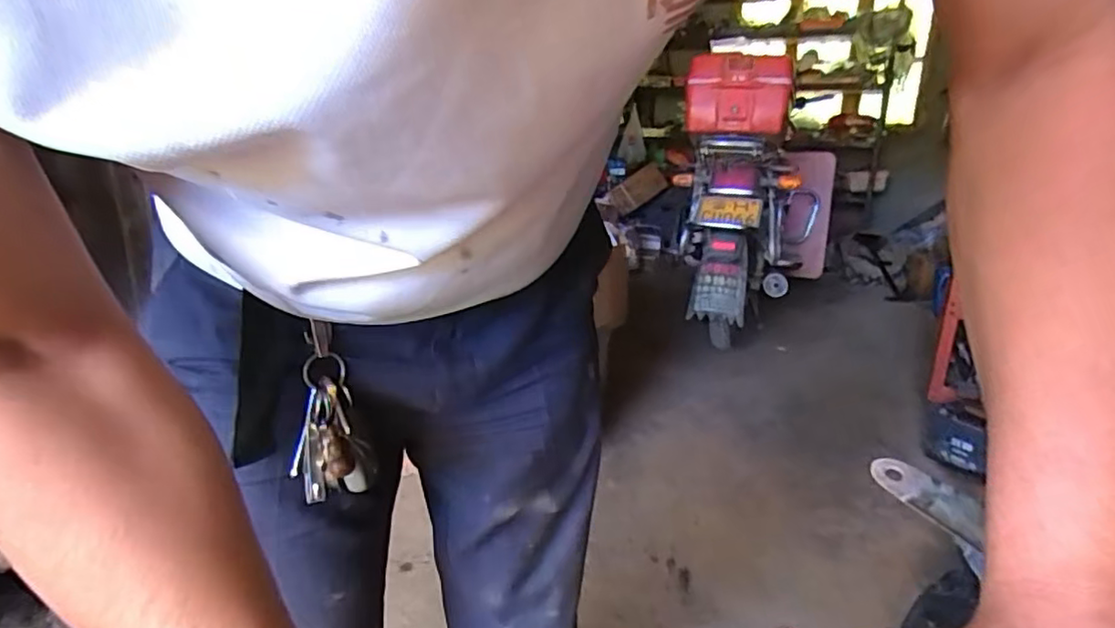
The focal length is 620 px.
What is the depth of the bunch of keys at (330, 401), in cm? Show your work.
Edges: (310, 319), (351, 494)
Physical size ≈ 13.8 cm
Size in pixels = sqrt((351 - 310)^2 + (494 - 319)^2) = 180 px
Distance = focal length * physical size / size in pixels = 620 * 13.8 / 180 = 47.5 cm
